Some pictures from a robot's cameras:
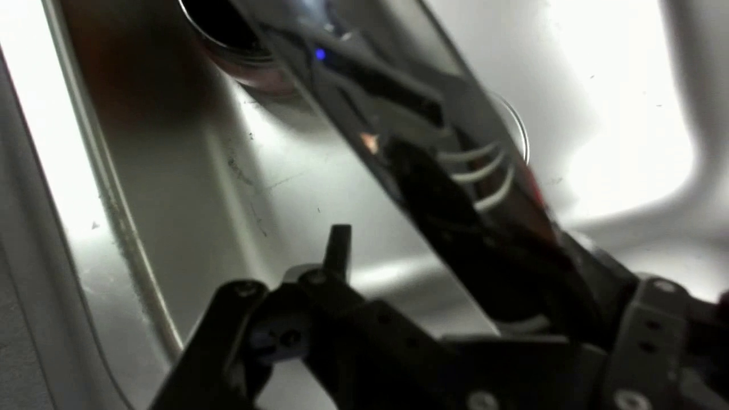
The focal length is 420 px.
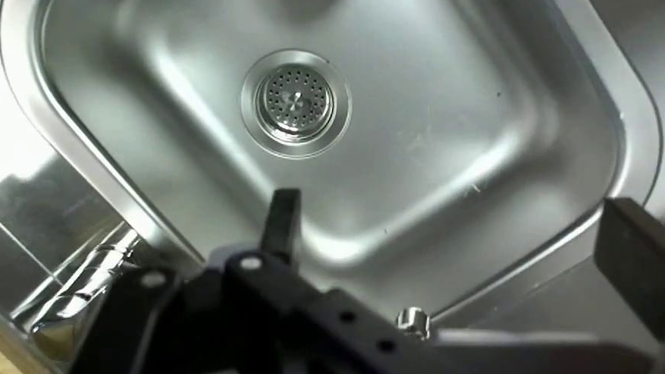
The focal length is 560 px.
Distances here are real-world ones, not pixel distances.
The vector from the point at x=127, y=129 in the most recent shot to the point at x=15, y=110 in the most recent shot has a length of ten centimetres.
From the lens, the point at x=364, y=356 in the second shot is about eight centimetres away.
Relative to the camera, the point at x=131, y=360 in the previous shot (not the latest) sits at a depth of twenty centimetres.
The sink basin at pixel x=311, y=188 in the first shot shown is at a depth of thirty-seven centimetres.
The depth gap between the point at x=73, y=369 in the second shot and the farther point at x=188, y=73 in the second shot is fifty-one centimetres.
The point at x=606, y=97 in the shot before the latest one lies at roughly thirty-eight centimetres from the camera.
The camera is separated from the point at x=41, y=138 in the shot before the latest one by nineteen centimetres.
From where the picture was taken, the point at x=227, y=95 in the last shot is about sixty-one centimetres away.
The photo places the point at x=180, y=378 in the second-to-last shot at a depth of eight centimetres.
